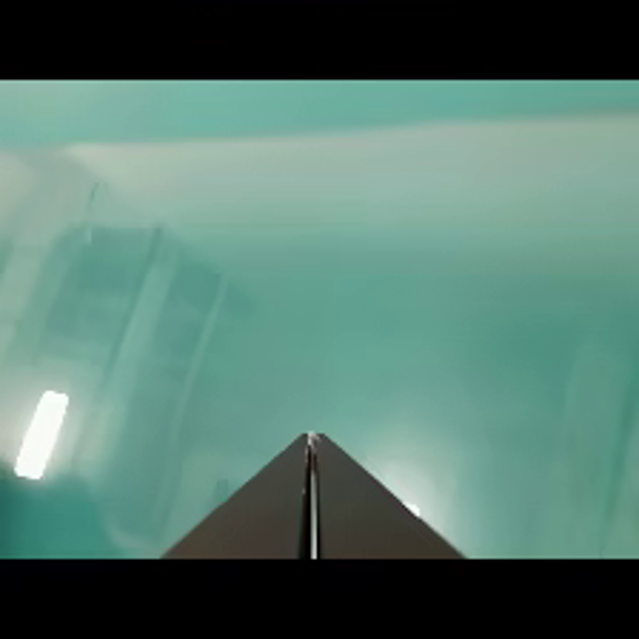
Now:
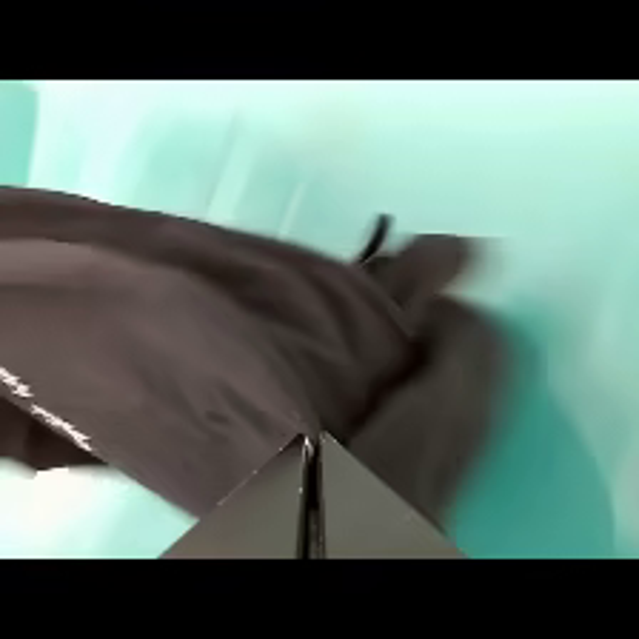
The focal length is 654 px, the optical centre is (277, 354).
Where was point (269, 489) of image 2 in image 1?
on the gripper
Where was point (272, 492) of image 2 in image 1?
on the gripper
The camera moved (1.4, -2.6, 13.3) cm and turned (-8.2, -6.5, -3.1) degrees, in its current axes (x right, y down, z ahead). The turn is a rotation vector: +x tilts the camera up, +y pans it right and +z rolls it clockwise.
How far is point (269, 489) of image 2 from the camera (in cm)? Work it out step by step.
Match in image 1: it moves with the camera, so can't triangulate
Depth ≈ 13.1 cm
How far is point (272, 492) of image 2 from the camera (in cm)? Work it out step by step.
Match in image 1: it moves with the camera, so can't triangulate
Depth ≈ 13.0 cm
